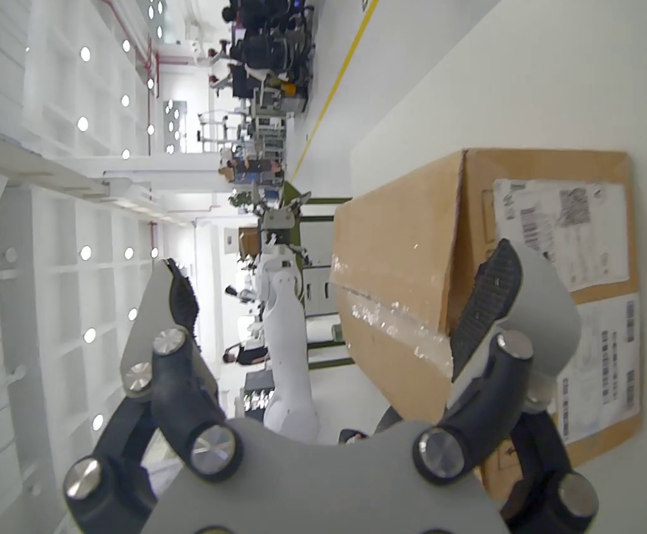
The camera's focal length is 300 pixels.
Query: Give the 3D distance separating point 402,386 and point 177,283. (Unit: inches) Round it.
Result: Roughly 11 in.
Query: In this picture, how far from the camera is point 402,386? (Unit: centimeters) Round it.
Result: Roughly 31 cm.
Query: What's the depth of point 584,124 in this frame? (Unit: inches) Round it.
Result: Roughly 9 in.
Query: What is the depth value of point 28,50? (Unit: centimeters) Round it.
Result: Roughly 345 cm.
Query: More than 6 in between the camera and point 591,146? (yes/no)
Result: Yes.
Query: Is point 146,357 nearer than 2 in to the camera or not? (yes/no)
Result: No.
